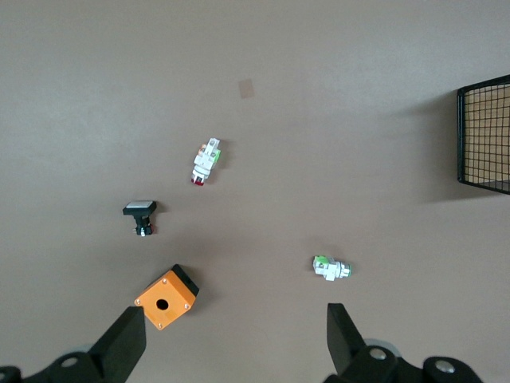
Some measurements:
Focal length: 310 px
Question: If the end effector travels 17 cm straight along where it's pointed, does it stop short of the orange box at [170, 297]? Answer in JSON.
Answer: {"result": true}

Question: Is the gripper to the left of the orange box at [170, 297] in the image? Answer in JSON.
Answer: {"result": false}

